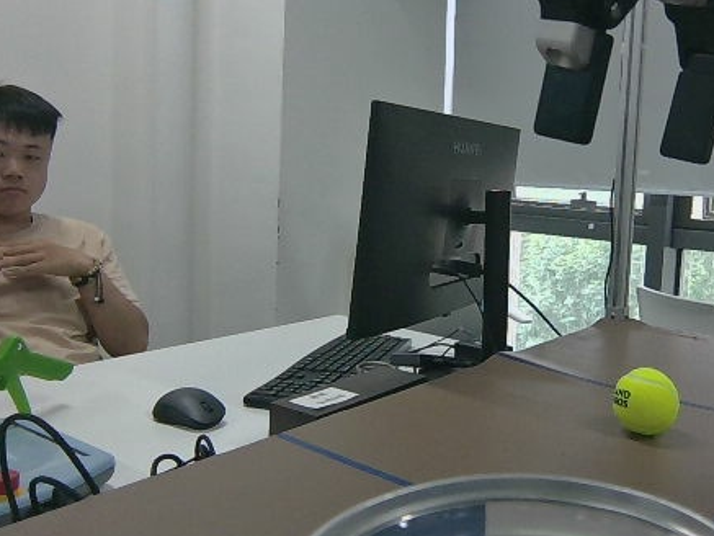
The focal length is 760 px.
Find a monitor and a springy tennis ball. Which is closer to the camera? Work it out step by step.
Monitor: at (440, 169), depth: about 113.6 cm
Springy tennis ball: at (644, 396), depth: about 77.3 cm
Comparison: 77.3 < 113.6
Closer to the camera: springy tennis ball
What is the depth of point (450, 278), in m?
1.215
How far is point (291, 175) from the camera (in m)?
2.360
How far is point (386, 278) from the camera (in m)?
1.040
